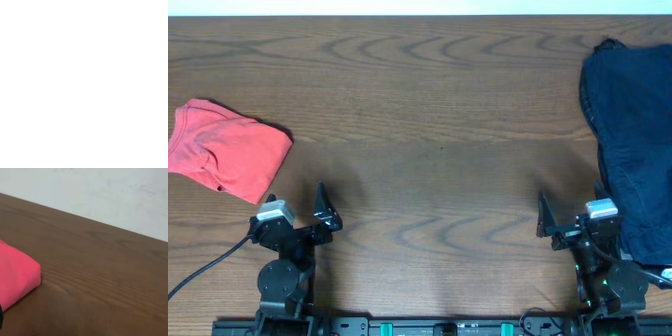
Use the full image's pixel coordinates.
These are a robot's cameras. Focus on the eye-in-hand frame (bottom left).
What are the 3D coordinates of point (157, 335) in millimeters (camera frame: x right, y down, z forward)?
(121, 137, 299)

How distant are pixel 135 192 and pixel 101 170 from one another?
4.93 inches

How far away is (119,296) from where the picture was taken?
35.2 centimetres

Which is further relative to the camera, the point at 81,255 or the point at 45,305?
the point at 81,255

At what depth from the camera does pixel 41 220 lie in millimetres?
535

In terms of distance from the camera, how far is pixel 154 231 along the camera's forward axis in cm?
59.7

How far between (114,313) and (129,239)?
0.304 metres

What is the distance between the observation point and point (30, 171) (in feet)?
1.864

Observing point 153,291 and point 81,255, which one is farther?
point 81,255

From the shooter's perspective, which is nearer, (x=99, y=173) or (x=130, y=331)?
(x=130, y=331)

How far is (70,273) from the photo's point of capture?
1.226ft

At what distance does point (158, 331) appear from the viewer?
30.5 centimetres

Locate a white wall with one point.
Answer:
[132,184]

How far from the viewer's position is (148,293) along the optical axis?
37.7 cm

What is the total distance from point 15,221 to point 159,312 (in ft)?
1.362

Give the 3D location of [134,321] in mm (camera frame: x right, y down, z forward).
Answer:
(87, 120, 312)

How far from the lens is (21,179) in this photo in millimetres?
588

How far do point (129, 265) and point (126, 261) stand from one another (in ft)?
0.048
